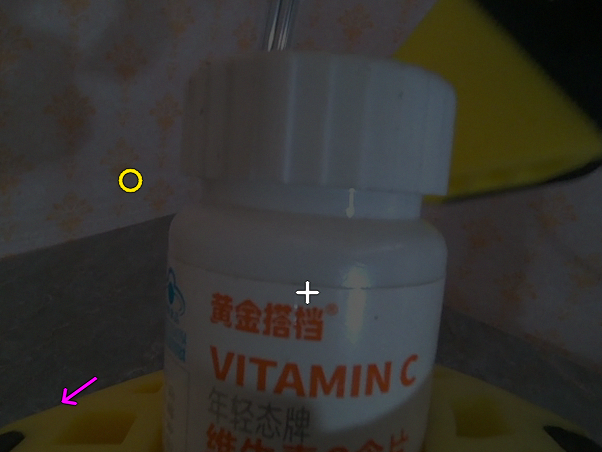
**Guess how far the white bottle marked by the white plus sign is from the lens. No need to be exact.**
47 mm

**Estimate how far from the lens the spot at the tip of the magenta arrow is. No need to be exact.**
291 mm

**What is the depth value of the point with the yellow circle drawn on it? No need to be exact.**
553 mm

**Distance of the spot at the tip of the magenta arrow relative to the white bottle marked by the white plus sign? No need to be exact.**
324 mm

